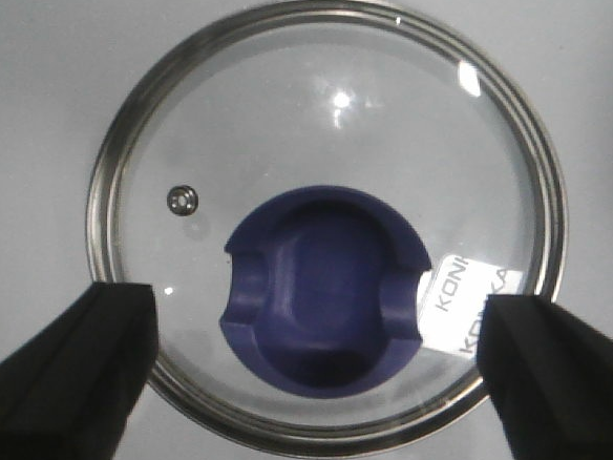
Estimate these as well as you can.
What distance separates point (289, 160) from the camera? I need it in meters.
0.192 meters

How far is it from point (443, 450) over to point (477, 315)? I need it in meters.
0.060 meters

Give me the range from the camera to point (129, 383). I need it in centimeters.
9.1 centimeters

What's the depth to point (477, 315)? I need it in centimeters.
20.4 centimeters

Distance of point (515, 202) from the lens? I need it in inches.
7.6 inches

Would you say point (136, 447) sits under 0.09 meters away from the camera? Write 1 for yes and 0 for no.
0

